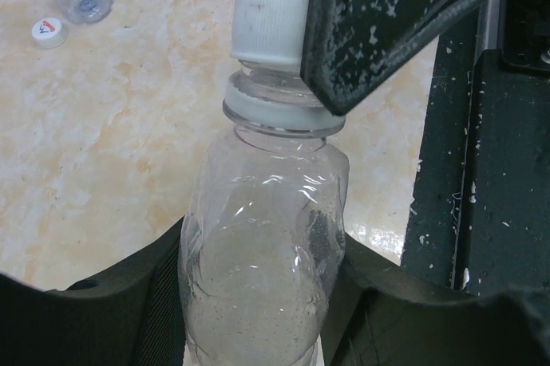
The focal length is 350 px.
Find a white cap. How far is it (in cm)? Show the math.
Position in the image: (49, 30)
Edge pixels: (38, 43), (61, 22)
Apparent span = √((61 − 38)² + (43 − 22)²) = 31 px
Actual span ≈ 3.1 cm
Depth = focal length × actual span ÷ apparent span = 350 × 3.1 ÷ 31 = 35.0 cm
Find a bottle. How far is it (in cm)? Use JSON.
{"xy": [263, 246], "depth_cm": 8.8}
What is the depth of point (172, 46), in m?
0.340
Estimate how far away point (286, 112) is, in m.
0.081
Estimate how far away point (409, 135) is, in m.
0.278
